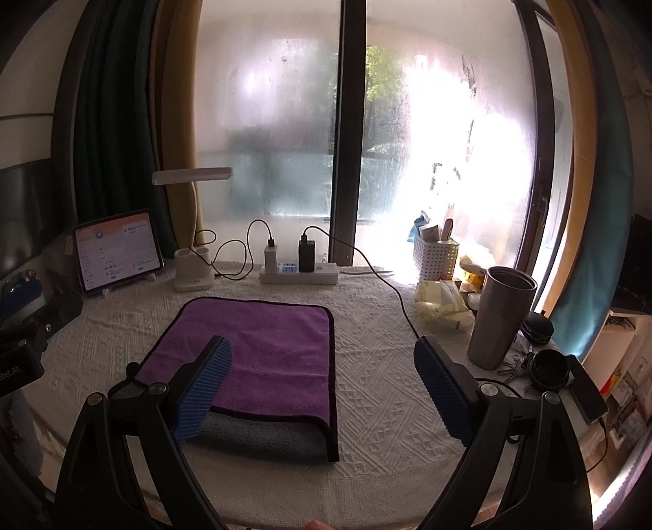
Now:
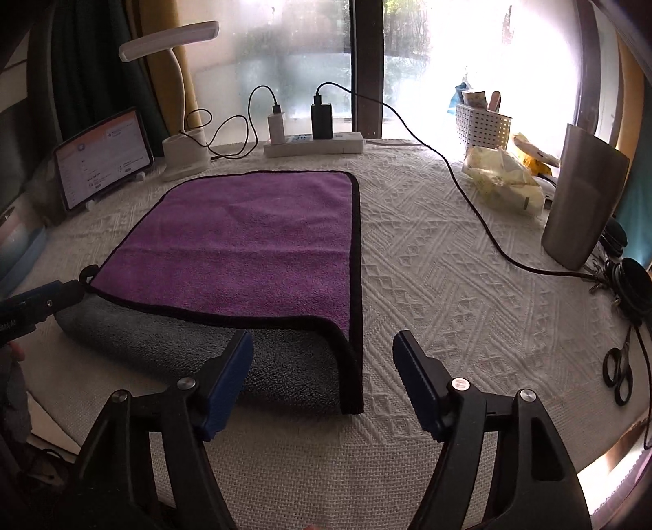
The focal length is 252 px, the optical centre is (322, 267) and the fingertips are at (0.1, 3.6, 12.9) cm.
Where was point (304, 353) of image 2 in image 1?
[305, 433]
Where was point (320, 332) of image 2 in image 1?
[314, 423]
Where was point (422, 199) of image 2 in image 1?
[379, 330]
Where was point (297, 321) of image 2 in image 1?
[300, 418]
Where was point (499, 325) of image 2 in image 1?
[420, 415]
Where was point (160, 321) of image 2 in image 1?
[213, 416]
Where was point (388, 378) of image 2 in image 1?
[351, 445]
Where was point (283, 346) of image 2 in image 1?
[293, 430]
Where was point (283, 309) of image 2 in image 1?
[291, 411]
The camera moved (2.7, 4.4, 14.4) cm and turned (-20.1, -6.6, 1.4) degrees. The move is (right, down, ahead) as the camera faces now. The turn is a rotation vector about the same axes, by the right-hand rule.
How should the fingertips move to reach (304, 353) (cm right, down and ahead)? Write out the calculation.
In image 1: (305, 433)
Lens distortion: too large to triangulate
Depth by eye ~ 13.9 cm
Right of the camera ~ -1.0 cm
Down from the camera ~ 5.0 cm
Offset = (right, down, depth) - fingertips = (-1.0, 5.0, 13.9) - (0.1, 3.6, 12.9) = (-1.1, 1.4, 1.0) cm
Between the fingers? maybe
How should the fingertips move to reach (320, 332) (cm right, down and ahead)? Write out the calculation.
In image 1: (314, 423)
Lens distortion: too large to triangulate
Depth by eye ~ 14.9 cm
Right of the camera = (x - centre x) * depth / focal length = (320 - 322) * 14.9 / 252 = -0.1 cm
Down from the camera = (y - centre y) * depth / focal length = (332 - 267) * 14.9 / 252 = 3.8 cm
Offset = (right, down, depth) - fingertips = (-0.1, 3.8, 14.9) - (0.1, 3.6, 12.9) = (-0.2, 0.2, 2.0) cm
Between the fingers? no
